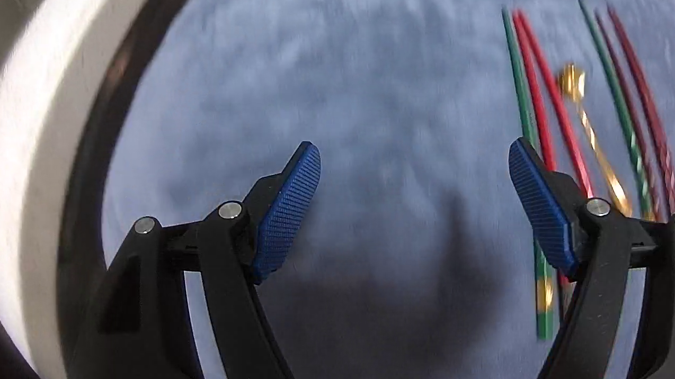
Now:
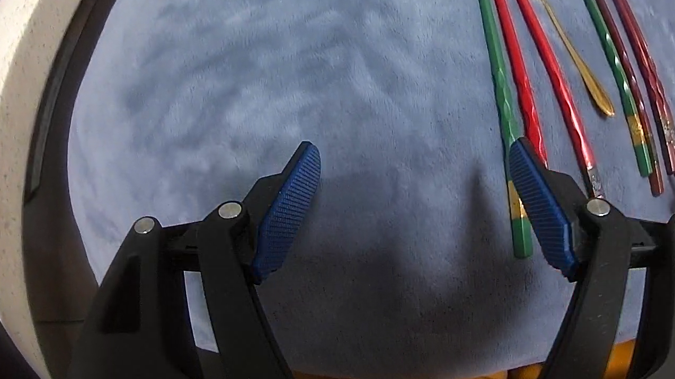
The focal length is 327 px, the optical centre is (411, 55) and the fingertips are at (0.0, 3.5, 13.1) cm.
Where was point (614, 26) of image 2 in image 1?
[639, 125]
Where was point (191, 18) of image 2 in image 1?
[235, 117]
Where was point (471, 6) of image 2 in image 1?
[513, 114]
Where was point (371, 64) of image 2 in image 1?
[421, 178]
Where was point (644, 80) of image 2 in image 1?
[662, 175]
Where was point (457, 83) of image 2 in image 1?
[497, 190]
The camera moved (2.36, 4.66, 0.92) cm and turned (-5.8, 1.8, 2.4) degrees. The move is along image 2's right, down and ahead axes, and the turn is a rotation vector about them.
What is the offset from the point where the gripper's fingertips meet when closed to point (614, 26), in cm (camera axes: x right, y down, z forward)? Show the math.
Match in image 1: (639, 125)
Lens distortion: too large to triangulate
Estimated depth: about 20.5 cm
Right of the camera: about 14.8 cm
Down from the camera: about -2.2 cm
From the fingertips = (right, down, depth) - fingertips = (14.8, -2.2, 20.5) - (0.0, 3.5, 13.1) = (14.8, -5.7, 7.4) cm
If I closed now, would that point be between the fingertips? no
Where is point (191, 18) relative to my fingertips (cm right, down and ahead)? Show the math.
Match in image 1: (235, 117)
Lens distortion: too large to triangulate
Estimated depth: about 16.5 cm
Right of the camera: about -13.5 cm
Down from the camera: about -2.3 cm
From the fingertips = (right, down, depth) - fingertips = (-13.5, -2.3, 16.5) - (0.0, 3.5, 13.1) = (-13.5, -5.8, 3.4) cm
If I closed now, would that point be between the fingertips? no
